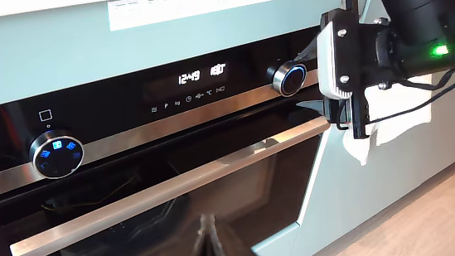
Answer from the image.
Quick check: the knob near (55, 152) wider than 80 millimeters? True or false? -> False
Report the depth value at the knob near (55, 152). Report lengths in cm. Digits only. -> 38.7
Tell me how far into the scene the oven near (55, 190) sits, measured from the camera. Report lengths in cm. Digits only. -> 42.9
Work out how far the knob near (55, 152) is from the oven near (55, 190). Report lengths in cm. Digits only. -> 6.3
